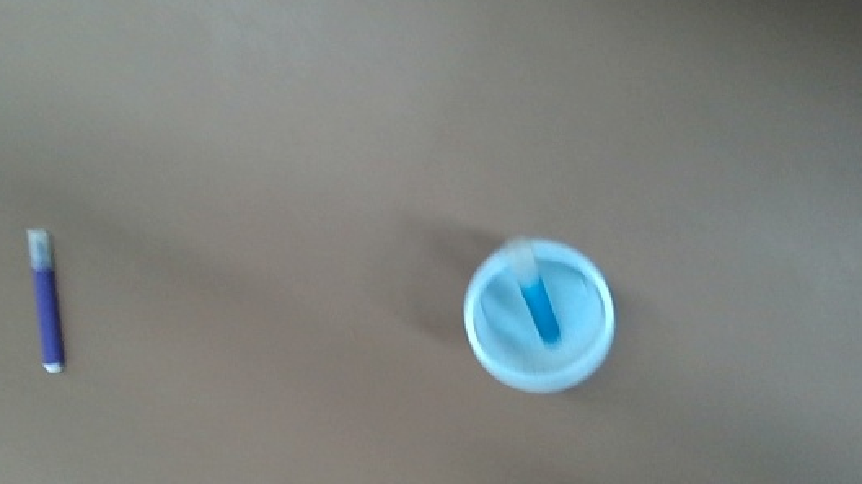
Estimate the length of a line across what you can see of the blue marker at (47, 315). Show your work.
Real size ≈ 13.2 cm
Opposite edges: (37, 231), (55, 371)
Apparent size = √((55 − 37)² + (371 − 231)²) = 141 px
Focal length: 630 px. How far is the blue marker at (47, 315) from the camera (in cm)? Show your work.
Distance from the camera = focal length × real size ÷ apparent size = 630 × 13.2 ÷ 141 = 59.0 cm
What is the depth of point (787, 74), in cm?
41.8
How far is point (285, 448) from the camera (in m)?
0.56
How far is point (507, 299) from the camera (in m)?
0.48
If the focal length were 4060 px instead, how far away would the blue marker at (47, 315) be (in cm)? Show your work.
Distance from the camera = focal length × real size ÷ apparent size = 4060 × 13.2 ÷ 141 = 380.1 cm
